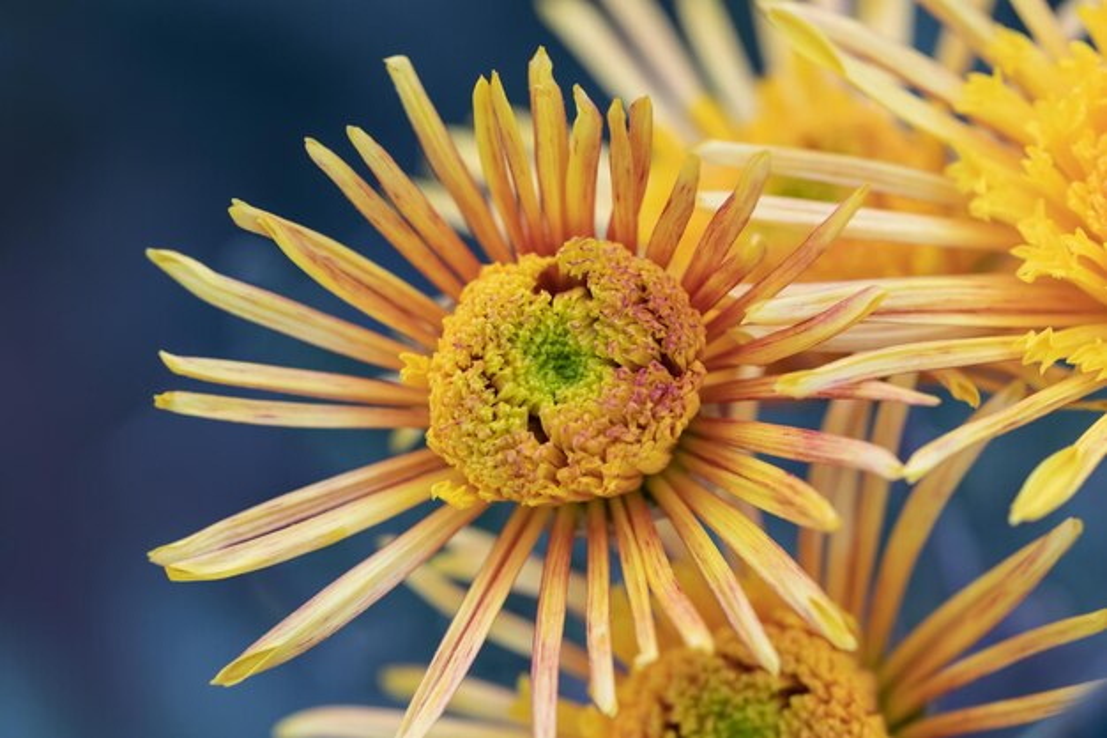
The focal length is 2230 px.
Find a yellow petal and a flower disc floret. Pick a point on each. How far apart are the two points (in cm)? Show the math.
Yellow petal: at (297, 507), depth ~ 17.2 cm
Flower disc floret: at (564, 377), depth ~ 17.0 cm
Offset in the image plane ~ 2.3 cm
Depth offset = 17.2 - 17.0 = 0.2 cm
Total distance = sqrt(offset in the image plane**2 + depth offset**2) = sqrt(2.3**2 + 0.2**2) = 2.3 cm
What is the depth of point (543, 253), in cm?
17.7
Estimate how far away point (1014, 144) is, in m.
0.188
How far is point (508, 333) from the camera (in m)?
0.171
